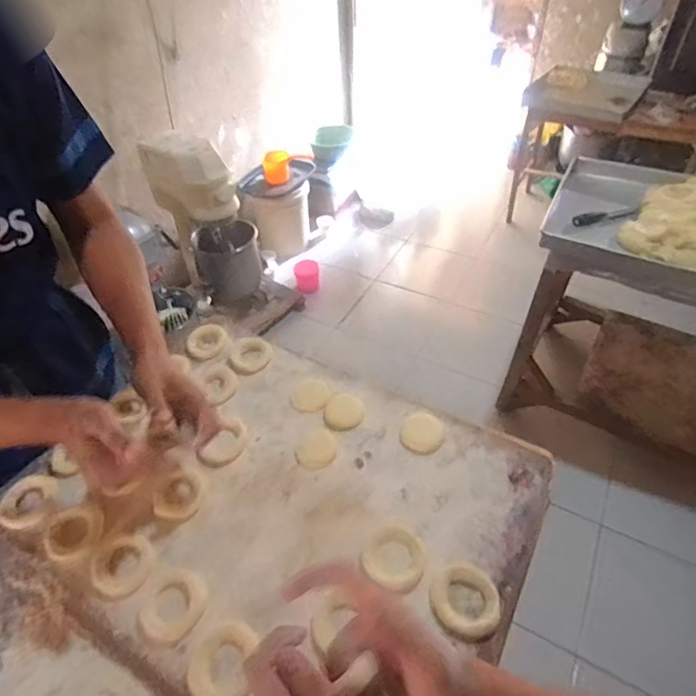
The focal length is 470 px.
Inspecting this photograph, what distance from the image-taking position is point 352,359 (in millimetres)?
2136

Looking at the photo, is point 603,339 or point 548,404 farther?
point 603,339

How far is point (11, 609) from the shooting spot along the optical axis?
1.718 feet

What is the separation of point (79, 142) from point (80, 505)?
47.2 cm

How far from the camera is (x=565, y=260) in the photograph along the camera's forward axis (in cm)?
127.8

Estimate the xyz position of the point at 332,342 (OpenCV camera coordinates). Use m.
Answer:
(-0.073, -0.026, 2.149)

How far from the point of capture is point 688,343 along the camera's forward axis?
1.832 meters

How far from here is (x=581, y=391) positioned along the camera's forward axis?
1.630 metres

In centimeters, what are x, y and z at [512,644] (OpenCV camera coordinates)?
(42.4, 76.4, 121.3)

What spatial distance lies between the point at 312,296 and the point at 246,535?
1710mm

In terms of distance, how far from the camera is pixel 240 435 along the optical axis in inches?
25.00

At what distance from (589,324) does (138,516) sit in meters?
1.877

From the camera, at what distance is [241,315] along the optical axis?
2.096m

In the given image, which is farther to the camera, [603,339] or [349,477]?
[603,339]

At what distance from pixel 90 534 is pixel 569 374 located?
1549 mm

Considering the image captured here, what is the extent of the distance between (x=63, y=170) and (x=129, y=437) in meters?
0.389

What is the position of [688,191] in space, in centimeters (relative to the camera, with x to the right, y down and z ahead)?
(95.9, -44.2, 132.5)

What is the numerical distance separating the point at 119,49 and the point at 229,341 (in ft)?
5.034

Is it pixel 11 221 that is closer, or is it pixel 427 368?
pixel 11 221

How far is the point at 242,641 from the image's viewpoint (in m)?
0.465

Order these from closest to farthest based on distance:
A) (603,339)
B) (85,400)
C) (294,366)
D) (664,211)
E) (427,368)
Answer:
1. (85,400)
2. (294,366)
3. (664,211)
4. (603,339)
5. (427,368)

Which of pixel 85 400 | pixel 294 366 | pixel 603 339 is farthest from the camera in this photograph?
pixel 603 339

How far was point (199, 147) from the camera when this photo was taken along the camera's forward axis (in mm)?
1619
